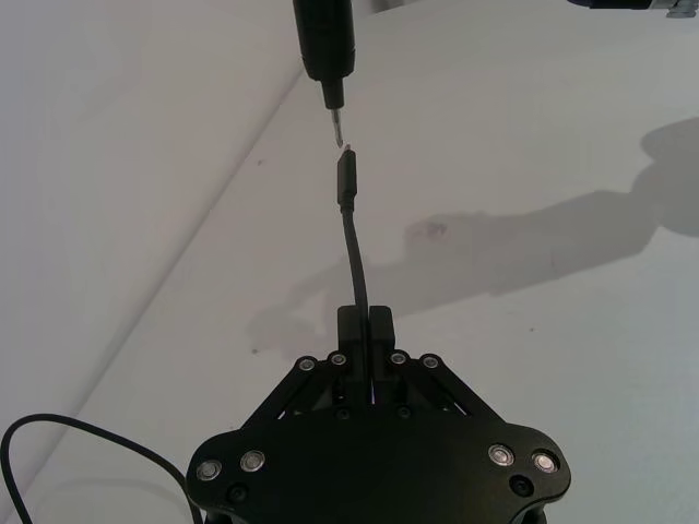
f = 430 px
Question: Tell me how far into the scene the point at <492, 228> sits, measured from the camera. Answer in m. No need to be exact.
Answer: The camera is 0.35 m from the point at <492, 228>.

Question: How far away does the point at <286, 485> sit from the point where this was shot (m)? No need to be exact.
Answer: Roughly 0.09 m.

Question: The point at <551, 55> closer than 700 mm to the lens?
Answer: Yes

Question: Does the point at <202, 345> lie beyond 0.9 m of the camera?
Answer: No

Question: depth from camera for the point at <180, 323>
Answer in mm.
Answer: It's about 387 mm away.

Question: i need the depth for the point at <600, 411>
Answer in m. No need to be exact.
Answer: Around 0.24 m.

